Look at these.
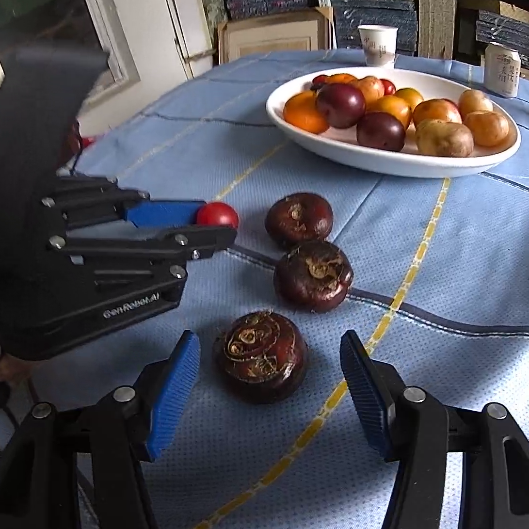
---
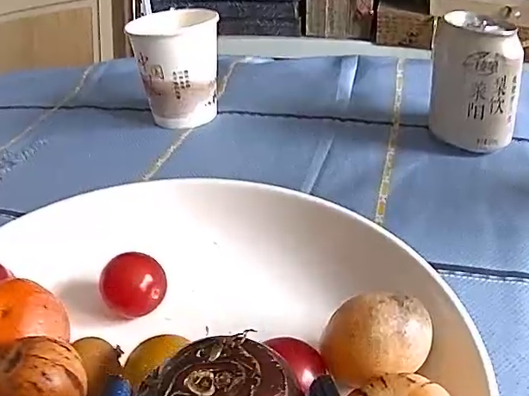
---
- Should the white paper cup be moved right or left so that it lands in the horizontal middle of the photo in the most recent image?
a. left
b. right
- b
